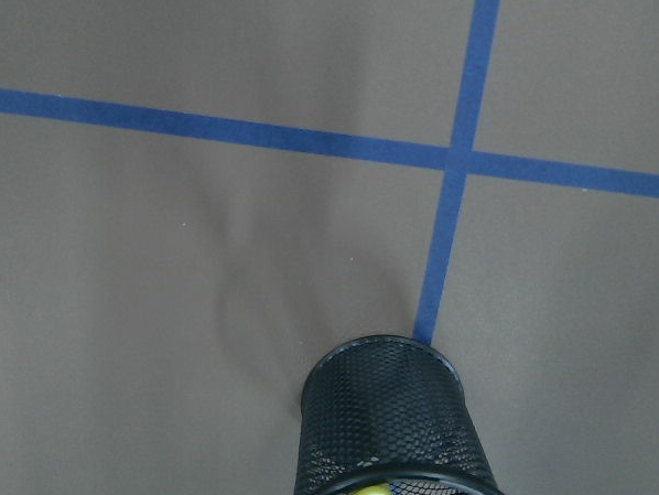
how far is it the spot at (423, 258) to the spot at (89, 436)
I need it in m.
approximately 0.197 meters
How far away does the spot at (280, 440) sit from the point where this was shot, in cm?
approximately 26.8 centimeters
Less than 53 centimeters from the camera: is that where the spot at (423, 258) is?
yes
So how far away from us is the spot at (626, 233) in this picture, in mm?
approximately 230 millimeters
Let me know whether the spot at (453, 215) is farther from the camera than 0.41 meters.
no
